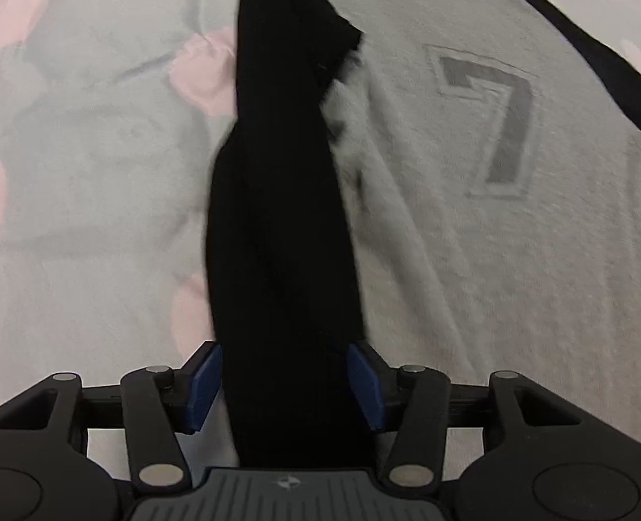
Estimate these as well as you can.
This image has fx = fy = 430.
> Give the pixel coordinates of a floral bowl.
I can't see the floral bowl here.
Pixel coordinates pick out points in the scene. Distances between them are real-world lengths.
> Find the distance between the spot at (475, 29) and the spot at (569, 169).
roughly 13.6 centimetres
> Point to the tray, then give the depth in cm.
I can't find the tray in this picture.
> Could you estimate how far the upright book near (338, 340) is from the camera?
This image doesn't seem to have an upright book in it.
> So is the pink-dotted bedspread near (69, 154) further from the camera than 10 centimetres, would you say? Return a boolean.
true
> Please estimate how far the spot at (14, 344) lies from the spot at (99, 288).
Roughly 5.3 centimetres in a straight line.
